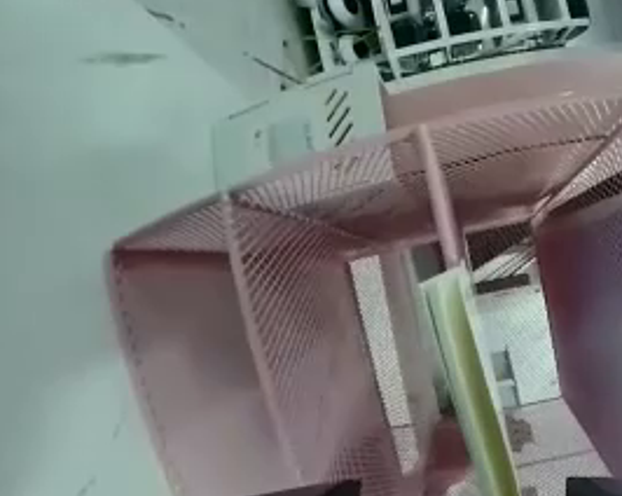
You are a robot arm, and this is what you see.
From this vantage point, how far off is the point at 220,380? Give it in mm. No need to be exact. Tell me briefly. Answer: Around 222 millimeters.
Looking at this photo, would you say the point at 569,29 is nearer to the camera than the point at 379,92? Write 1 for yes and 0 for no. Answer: 0
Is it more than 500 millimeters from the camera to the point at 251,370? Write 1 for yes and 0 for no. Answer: 0
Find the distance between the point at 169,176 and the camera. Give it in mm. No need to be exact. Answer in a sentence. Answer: It's 235 millimeters away.
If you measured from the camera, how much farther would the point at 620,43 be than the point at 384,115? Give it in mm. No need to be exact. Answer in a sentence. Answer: The gap is 1827 millimeters.
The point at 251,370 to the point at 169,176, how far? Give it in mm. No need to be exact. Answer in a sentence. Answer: They're about 135 millimeters apart.
